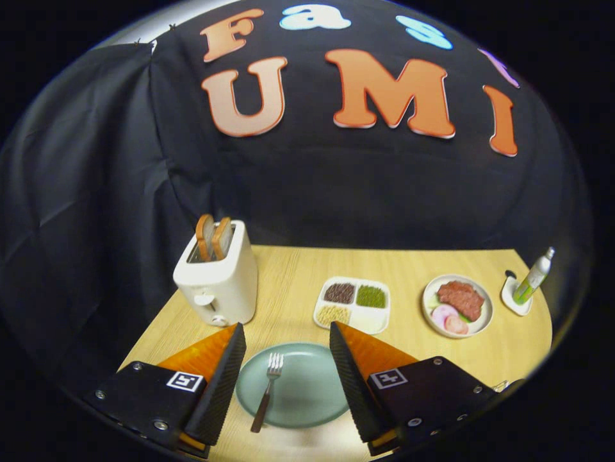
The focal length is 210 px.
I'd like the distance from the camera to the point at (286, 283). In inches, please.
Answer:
20.4 in.
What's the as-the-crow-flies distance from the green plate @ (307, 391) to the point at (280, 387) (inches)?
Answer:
1.8 in.
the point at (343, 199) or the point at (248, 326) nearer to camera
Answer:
The point at (248, 326).
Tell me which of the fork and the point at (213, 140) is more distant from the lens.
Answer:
The point at (213, 140).
